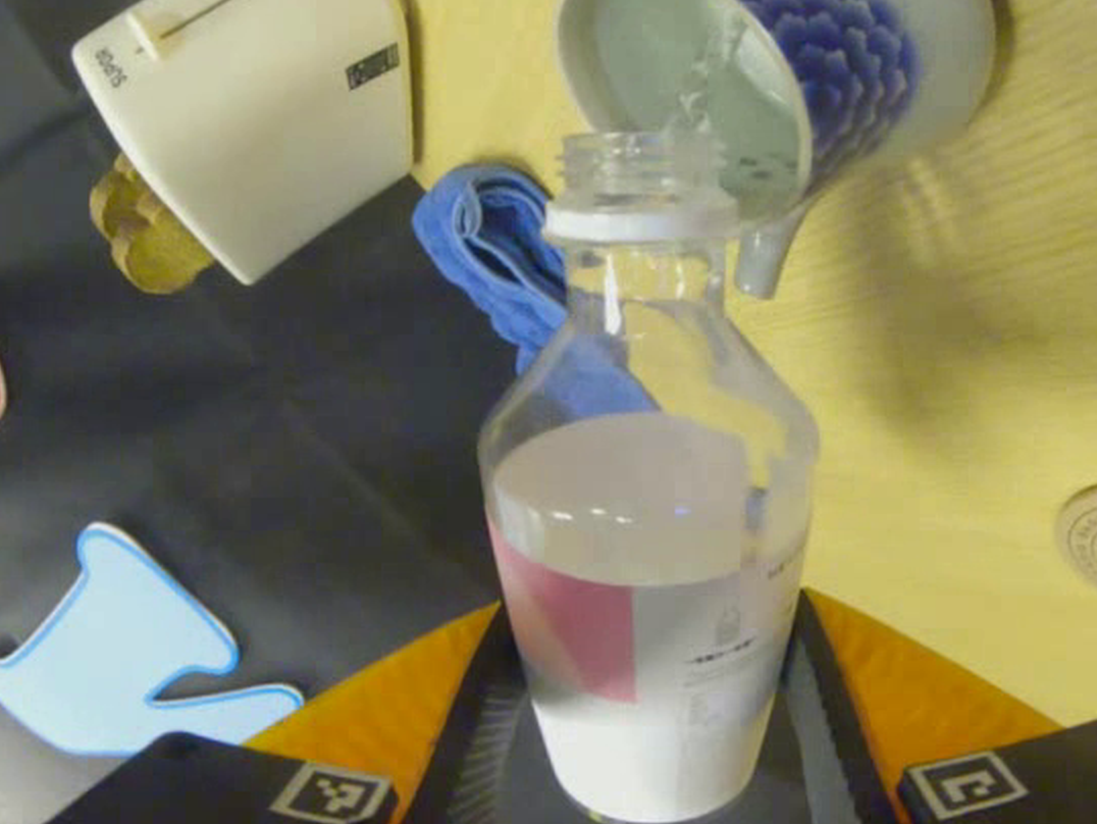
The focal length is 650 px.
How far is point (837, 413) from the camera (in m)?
0.316
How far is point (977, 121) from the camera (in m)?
0.148
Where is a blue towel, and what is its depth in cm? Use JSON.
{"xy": [492, 253], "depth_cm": 37.5}
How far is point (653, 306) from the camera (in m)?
0.098
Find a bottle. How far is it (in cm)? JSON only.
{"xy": [647, 437], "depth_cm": 9.4}
